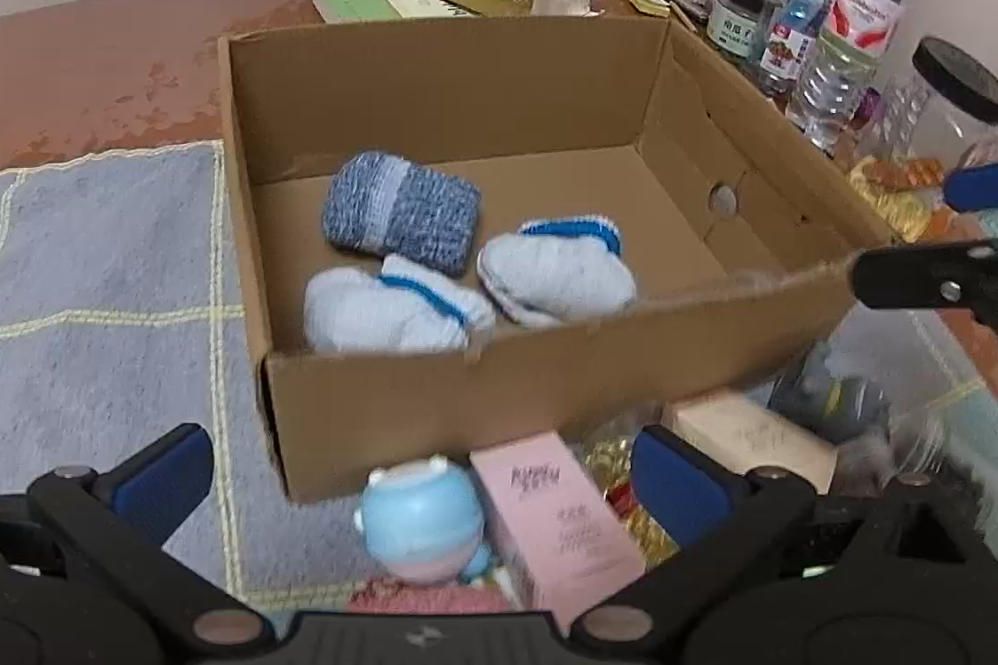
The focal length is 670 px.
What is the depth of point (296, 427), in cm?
21.4
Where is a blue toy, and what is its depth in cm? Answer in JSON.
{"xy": [418, 516], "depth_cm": 22.3}
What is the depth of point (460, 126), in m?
0.41
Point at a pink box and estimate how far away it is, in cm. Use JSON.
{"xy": [561, 540], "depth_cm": 21.0}
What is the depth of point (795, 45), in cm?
51.8
